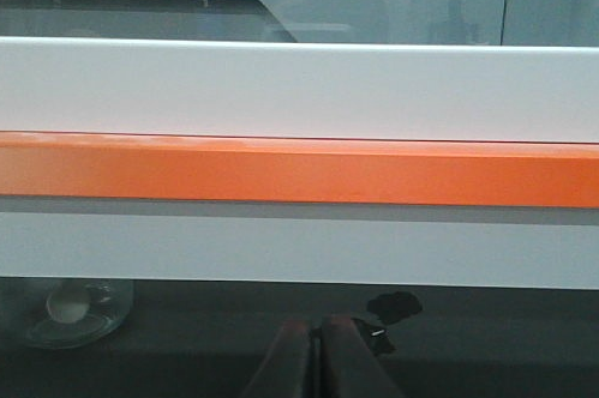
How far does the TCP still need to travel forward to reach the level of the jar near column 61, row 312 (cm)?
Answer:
24.9 centimeters from the fingertips.
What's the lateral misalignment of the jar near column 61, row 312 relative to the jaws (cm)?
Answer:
That's 16.4 centimeters to the left.
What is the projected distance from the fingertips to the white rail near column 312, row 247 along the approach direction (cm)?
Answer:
11.8 centimeters more.
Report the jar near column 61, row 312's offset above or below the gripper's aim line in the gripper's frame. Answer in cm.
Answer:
Move the gripper 13.4 centimeters down.
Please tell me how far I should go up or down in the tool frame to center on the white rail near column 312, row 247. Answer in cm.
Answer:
Move 2.8 centimeters down.
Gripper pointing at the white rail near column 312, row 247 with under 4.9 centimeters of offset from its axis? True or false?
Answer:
True
